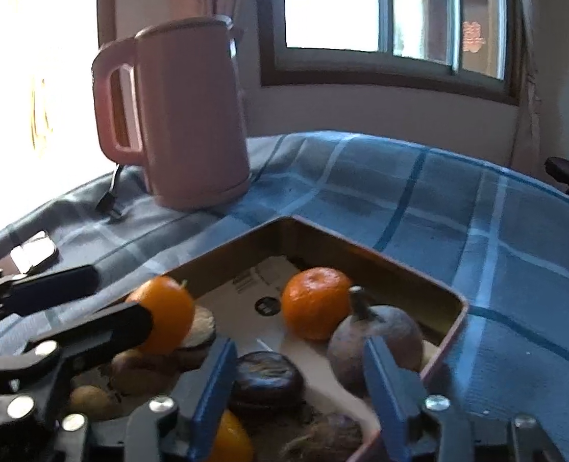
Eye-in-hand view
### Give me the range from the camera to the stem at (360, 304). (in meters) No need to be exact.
I'd say 0.14 meters.

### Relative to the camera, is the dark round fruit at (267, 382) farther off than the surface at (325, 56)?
Nope

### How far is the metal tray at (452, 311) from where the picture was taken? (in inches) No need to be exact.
Roughly 6 inches from the viewpoint.

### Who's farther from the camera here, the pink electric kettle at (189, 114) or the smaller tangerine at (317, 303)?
The pink electric kettle is deeper.

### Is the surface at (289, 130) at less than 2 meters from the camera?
Yep

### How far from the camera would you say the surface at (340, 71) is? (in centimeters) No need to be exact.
Around 113 centimeters.

